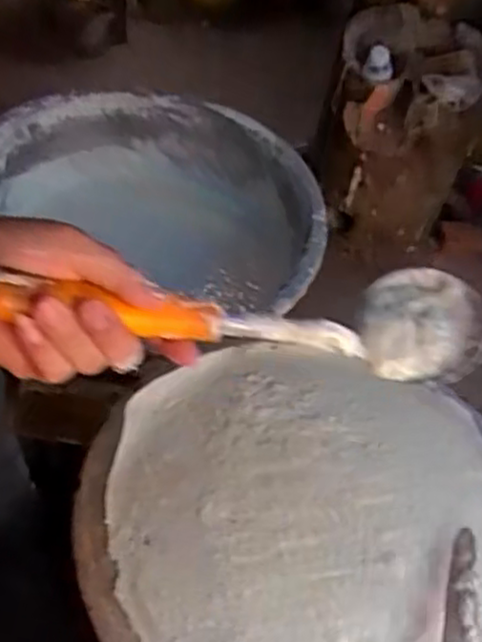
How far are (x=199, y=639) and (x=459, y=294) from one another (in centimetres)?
32.0

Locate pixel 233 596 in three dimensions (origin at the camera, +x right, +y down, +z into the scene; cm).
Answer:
(-0.5, 19.9, 51.7)

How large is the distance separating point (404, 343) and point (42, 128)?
0.769 m

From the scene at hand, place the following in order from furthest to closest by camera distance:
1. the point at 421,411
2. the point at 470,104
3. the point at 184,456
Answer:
the point at 470,104
the point at 421,411
the point at 184,456

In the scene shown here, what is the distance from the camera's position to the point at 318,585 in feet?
1.738

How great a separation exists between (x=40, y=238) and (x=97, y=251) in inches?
1.15

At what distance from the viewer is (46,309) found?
0.361 meters

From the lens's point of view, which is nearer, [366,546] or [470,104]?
[366,546]

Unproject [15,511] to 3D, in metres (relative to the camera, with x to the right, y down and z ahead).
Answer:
(-0.414, 0.353, 1.334)

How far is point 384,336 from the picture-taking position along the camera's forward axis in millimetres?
552

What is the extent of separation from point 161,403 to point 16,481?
2.220 feet

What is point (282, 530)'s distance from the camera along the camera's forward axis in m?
0.556

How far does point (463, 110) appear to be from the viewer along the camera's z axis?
174.1cm

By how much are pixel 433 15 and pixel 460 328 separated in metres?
1.594

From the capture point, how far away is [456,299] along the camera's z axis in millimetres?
573

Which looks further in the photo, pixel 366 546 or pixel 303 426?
pixel 303 426

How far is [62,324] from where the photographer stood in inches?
14.39

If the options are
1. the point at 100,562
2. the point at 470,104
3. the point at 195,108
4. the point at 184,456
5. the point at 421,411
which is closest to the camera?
the point at 100,562

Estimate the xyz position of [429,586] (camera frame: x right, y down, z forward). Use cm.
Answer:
(14.1, 19.9, 53.9)

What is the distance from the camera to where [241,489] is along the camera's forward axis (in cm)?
57.5

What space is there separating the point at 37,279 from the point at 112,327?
0.141ft

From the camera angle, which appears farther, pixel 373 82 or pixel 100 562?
pixel 373 82

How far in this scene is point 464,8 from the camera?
2234mm
